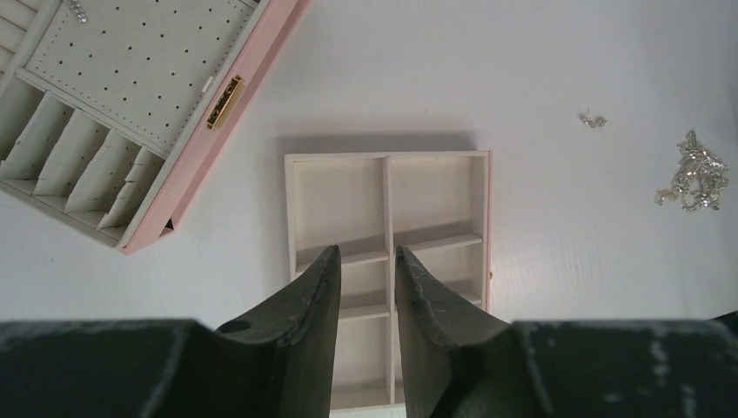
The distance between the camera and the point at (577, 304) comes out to 36.7 cm.
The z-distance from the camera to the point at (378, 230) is 32.8 cm.
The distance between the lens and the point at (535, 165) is 34.4 cm.
